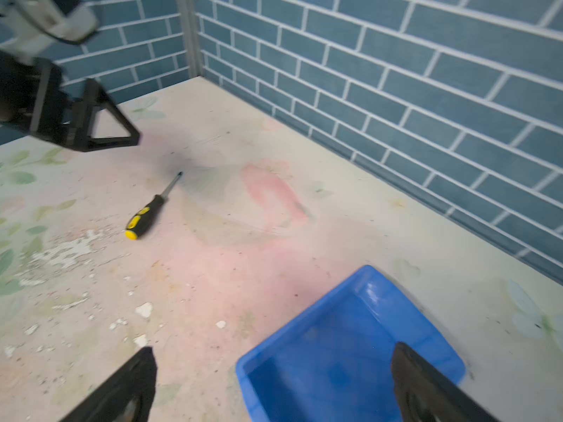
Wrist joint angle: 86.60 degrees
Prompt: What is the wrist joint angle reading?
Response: The wrist joint angle reads 86.60 degrees.

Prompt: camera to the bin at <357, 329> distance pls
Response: 31.2 centimetres from the camera.

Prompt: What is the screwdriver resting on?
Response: The screwdriver is lying on the worn, pale surface with faded markings.

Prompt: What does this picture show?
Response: A worn, paint-stained surface beside a blue-grey tiled wall holds a screwdriver and a blue plastic container, with dark gripper parts visible at the edges.

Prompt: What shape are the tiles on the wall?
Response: The wall tiles are rectangular.

